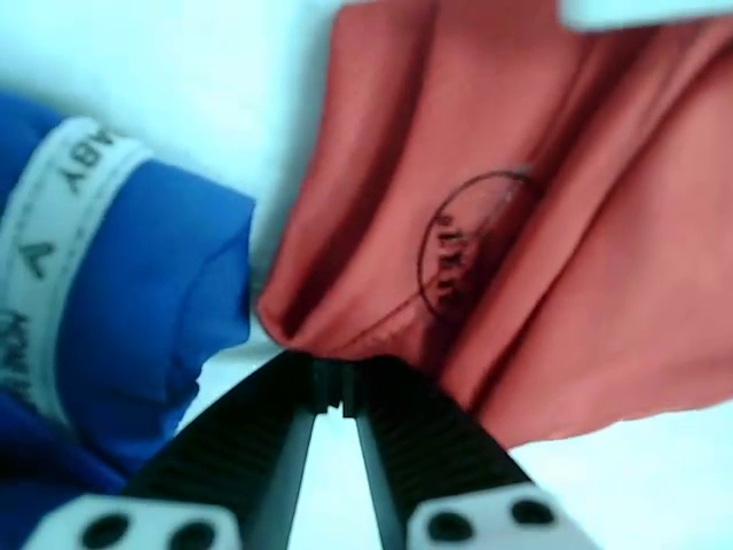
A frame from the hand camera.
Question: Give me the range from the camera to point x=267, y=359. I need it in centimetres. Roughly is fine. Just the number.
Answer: 13

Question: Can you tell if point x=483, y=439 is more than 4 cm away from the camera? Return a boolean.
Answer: True

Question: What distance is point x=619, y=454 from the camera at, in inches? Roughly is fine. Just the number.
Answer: 6

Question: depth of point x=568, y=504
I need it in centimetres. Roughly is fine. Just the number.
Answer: 18

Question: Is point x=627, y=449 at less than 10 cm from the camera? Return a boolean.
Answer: False

